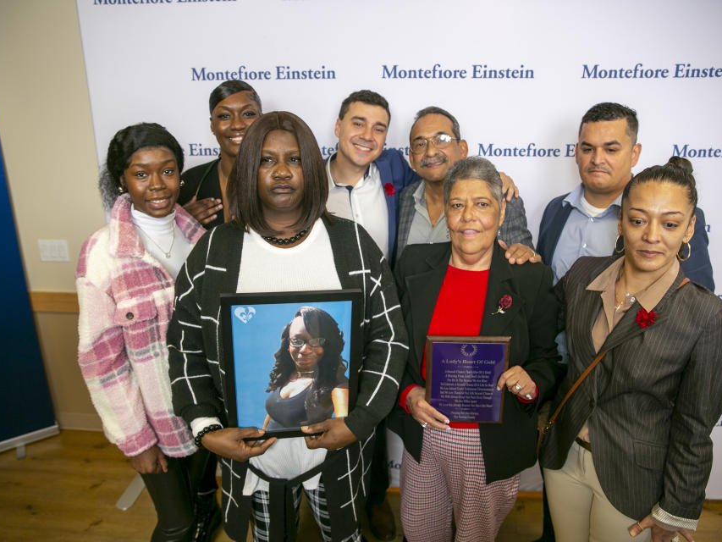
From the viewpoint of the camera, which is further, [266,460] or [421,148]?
[421,148]

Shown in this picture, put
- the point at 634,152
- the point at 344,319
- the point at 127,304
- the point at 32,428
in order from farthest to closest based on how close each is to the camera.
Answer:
the point at 32,428, the point at 634,152, the point at 127,304, the point at 344,319

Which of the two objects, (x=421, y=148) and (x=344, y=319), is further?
(x=421, y=148)

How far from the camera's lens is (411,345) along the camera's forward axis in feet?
5.82

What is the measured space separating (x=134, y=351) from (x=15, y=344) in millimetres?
2259

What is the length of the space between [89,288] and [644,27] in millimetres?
3253

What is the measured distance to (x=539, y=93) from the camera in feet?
8.88

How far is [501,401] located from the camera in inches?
65.3

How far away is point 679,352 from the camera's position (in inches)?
57.7

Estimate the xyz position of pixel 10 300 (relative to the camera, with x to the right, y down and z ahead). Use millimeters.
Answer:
(-2660, 222, 3280)

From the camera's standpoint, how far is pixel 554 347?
72.5 inches

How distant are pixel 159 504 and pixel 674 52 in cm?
377

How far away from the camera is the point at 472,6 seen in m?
2.62

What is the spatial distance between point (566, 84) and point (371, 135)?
1.31m

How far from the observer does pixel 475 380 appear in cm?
163

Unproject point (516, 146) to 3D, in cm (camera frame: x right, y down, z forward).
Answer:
(100, -80, 280)

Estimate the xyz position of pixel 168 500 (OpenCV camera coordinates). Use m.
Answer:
(-0.95, 1.12, 2.12)

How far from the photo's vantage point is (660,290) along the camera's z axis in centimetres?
151

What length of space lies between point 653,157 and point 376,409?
7.96 feet

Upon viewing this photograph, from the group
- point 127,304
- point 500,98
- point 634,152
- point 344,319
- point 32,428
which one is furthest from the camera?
point 32,428

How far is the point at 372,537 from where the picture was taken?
270 centimetres

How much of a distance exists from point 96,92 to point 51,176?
0.76m

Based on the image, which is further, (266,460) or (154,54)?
(154,54)
